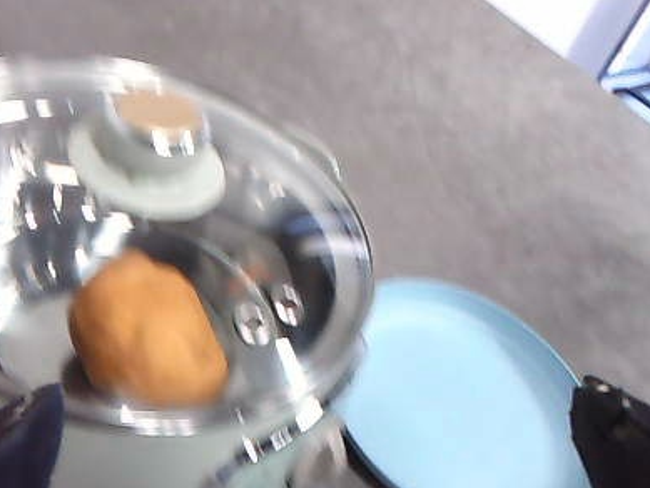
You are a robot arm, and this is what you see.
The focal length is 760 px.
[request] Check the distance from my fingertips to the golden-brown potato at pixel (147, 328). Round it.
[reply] 24 centimeters.
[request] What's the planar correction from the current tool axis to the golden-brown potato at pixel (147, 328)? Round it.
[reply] Left: 8 centimeters, down: 9 centimeters.
